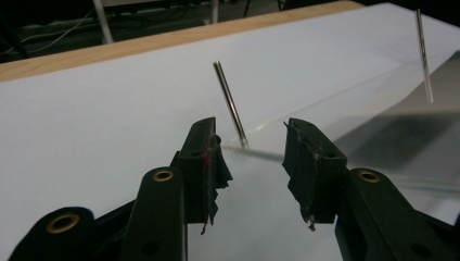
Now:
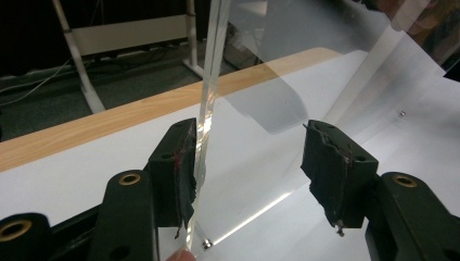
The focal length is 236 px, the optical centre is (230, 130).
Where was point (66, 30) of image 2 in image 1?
out of view
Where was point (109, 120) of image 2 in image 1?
[141, 45]
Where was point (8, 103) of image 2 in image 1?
[34, 51]
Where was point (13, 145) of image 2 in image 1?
[60, 56]
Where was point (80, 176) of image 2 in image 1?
[122, 79]
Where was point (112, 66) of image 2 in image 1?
[132, 22]
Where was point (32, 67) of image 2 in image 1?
[55, 18]
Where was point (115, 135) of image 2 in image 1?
[149, 53]
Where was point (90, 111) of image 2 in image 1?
hidden
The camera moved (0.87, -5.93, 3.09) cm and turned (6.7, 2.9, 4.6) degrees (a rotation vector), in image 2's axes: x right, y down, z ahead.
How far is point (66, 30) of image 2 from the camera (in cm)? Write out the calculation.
Match in image 1: out of view, so can't triangulate
Estimated depth ~ 128.3 cm
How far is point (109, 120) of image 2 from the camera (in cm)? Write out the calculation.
Match in image 1: (141, 45)
Lens distortion: small
With the camera's turn undone = (141, 45) rotated by (-6.7, -2.9, -4.6) degrees = (125, 81)
Disparity in y = 81 - 120 = -39 px
Pixels from centre = 81 - 130 = -49 px
Depth = (focal length * move down - pixels from centre * move ahead) / disparity = (236 * (-5.93) - (-49) * 3.09) / (-39) = (-1399.48 - (-151.41)) / (-39) = -1248.07 / (-39) = 32.0 cm
